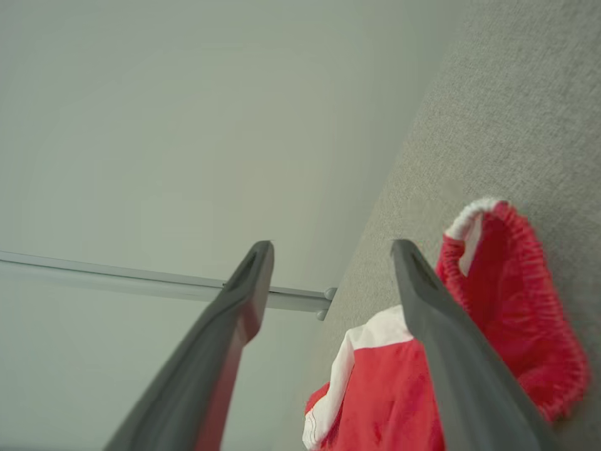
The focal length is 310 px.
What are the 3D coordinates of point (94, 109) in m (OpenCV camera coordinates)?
(-0.307, -0.174, 0.478)

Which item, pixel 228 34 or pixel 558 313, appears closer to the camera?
pixel 558 313

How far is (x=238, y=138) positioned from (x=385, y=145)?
0.832 ft

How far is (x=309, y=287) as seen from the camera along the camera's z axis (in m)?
0.739

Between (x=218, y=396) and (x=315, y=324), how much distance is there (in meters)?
0.774

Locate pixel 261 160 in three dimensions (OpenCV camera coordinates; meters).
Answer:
(-0.065, -0.113, 0.542)

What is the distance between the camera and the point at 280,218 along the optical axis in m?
0.616

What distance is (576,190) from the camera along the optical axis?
0.370ft

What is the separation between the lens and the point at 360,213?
0.624 m

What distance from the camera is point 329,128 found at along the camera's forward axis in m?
0.520

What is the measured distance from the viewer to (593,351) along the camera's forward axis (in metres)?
0.098

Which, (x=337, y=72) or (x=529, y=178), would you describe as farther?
(x=337, y=72)

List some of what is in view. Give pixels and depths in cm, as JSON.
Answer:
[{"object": "wall", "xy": [110, 125], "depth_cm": 49.2}]

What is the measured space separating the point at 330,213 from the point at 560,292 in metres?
0.511

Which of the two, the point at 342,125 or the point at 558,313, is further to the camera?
the point at 342,125

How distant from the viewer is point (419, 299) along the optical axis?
7.8 cm

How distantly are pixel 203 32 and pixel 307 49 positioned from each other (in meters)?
0.146

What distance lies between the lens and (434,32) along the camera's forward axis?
1.458ft
